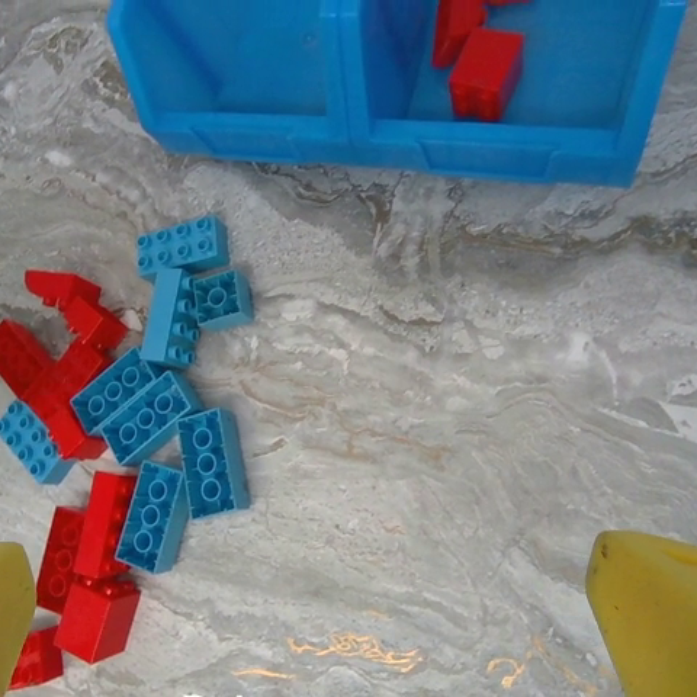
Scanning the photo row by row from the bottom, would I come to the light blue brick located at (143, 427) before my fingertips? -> no
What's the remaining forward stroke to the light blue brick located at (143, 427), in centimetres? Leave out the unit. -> 24.4
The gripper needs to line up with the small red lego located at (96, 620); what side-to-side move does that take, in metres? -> left: 0.126
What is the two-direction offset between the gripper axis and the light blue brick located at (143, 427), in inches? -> left: 4.2; down: 5.2
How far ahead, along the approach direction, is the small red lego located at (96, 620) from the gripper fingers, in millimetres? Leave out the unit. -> 169
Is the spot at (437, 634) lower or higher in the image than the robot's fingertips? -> lower
